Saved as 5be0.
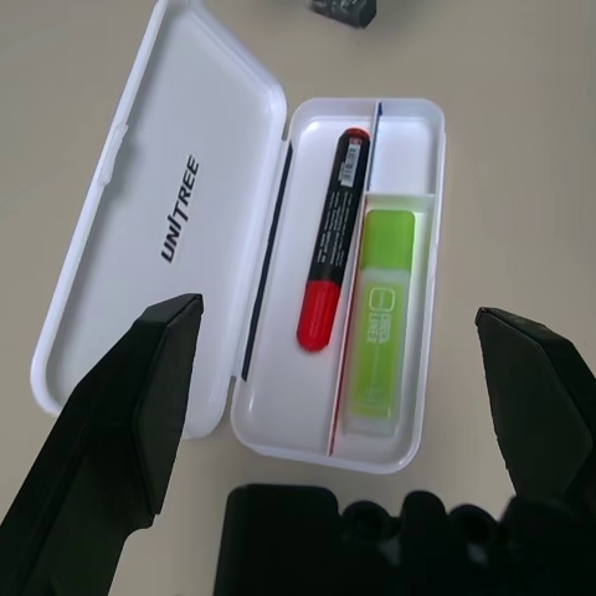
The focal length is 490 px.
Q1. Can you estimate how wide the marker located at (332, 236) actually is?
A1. Roughly 18 millimetres.

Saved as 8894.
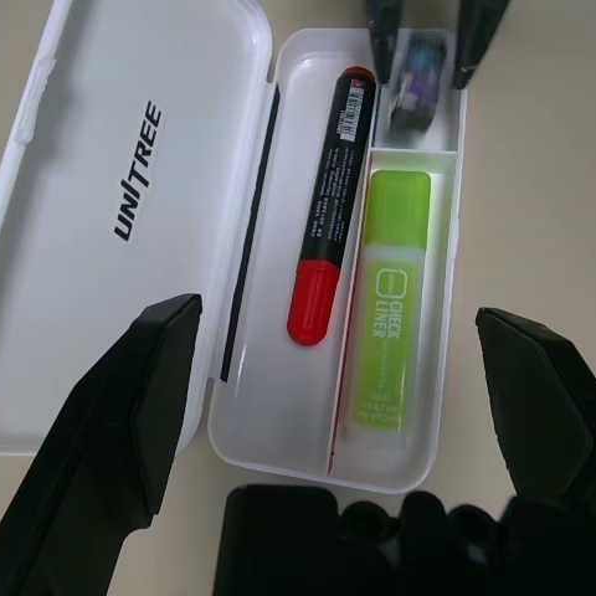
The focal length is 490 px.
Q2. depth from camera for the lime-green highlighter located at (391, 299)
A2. About 191 millimetres.

